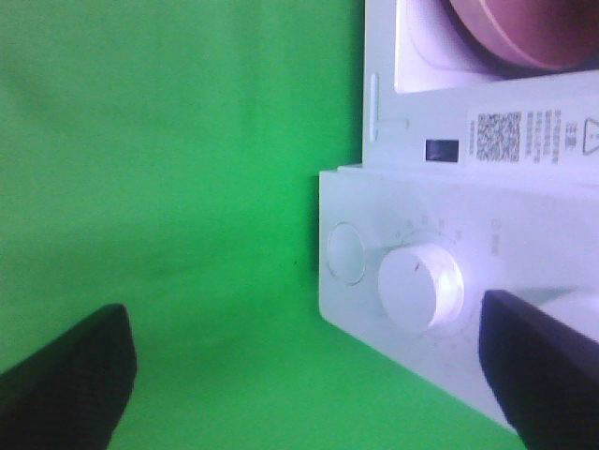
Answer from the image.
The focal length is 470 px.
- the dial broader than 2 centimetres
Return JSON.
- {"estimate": true}
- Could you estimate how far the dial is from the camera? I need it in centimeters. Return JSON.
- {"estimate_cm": 19.6}
